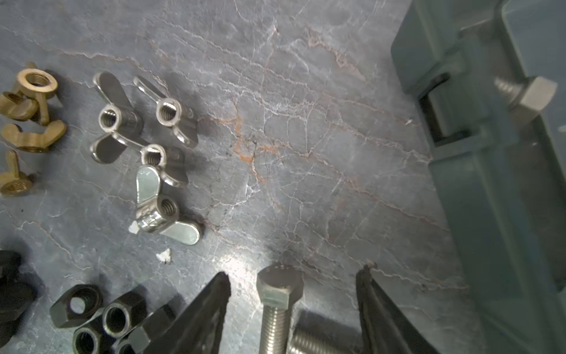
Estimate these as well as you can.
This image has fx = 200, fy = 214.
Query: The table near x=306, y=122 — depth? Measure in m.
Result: I'd estimate 0.130 meters.
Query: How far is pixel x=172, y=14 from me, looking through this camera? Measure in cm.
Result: Around 14.9 centimeters.
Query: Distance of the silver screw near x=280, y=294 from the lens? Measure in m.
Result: Maybe 0.098 meters.
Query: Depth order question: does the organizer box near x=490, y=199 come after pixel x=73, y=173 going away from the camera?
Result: no
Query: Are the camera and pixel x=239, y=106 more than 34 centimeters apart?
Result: no
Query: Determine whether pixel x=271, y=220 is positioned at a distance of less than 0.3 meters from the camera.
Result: yes
